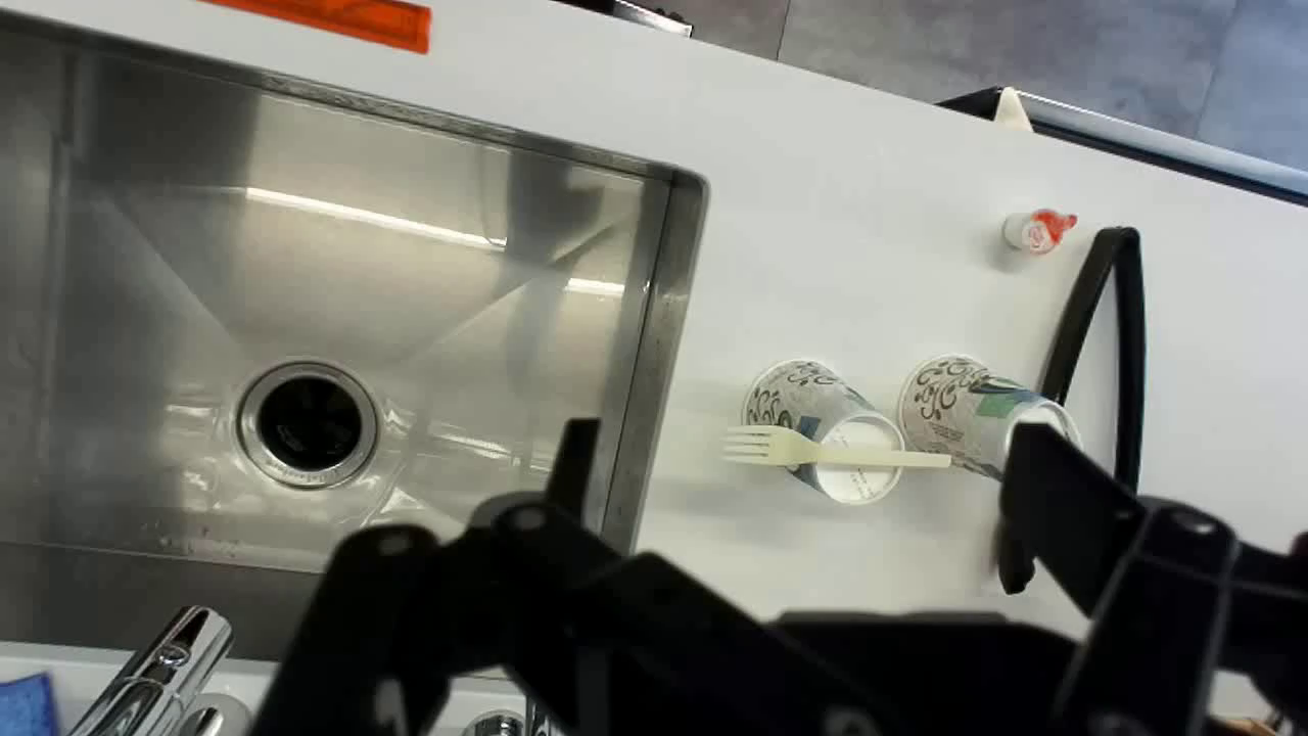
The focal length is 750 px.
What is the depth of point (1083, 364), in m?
0.605
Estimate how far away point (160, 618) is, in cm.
56.1
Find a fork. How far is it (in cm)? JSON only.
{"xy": [756, 443], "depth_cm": 45.8}
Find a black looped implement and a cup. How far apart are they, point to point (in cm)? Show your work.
Black looped implement: at (1115, 251), depth ≈ 56.7 cm
Cup: at (965, 407), depth ≈ 52.1 cm
Offset in the image plane ≈ 17.6 cm
Depth offset = 56.7 - 52.1 = 4.6 cm
Distance = √(offset in the image plane² + depth offset²) = √(17.6² + 4.6²) = 18.2 cm
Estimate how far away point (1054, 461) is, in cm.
14.0
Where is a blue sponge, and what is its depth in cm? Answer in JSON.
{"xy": [20, 696], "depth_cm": 51.8}
